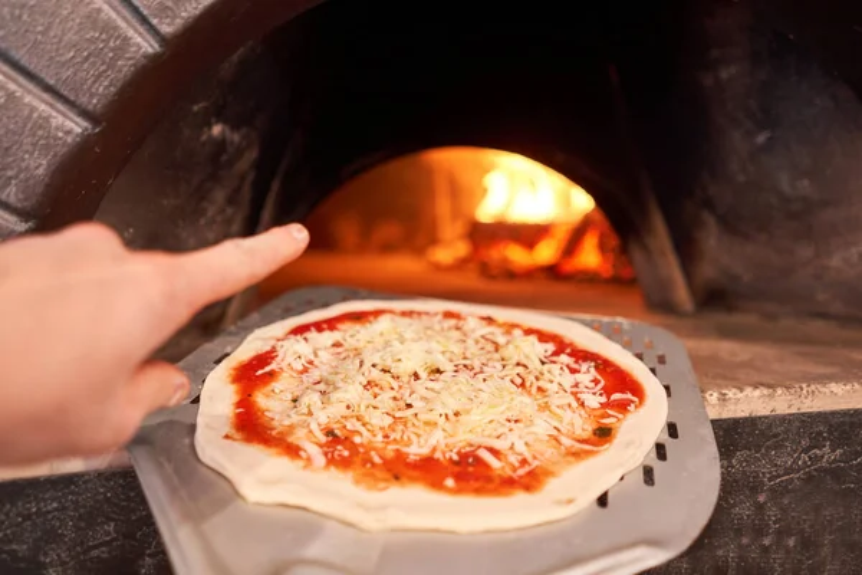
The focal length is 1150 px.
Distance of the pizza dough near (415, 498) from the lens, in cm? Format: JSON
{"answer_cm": 69.2}
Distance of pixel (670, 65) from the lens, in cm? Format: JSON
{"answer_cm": 111.0}
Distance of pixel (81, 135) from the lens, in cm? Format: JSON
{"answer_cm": 75.7}
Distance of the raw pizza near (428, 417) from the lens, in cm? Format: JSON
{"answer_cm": 77.3}
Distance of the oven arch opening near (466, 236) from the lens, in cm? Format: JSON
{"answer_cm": 160.8}
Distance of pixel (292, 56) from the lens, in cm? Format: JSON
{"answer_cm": 106.8}
